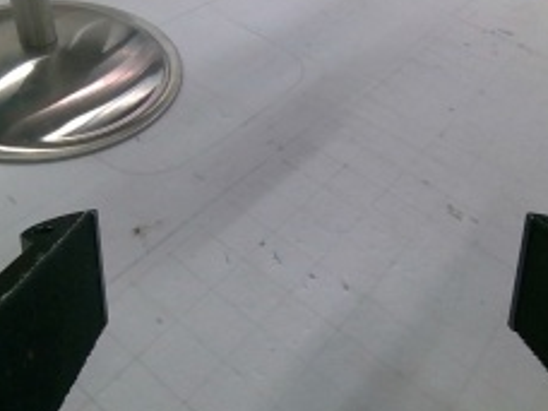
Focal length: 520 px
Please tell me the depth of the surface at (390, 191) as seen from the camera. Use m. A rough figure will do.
0.25

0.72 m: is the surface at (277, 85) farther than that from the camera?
No

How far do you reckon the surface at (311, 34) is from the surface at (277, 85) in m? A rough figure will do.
0.06

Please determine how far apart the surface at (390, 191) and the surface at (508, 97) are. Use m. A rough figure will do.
0.13

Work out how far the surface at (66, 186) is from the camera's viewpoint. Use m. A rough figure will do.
0.23

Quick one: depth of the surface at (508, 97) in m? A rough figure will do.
0.32

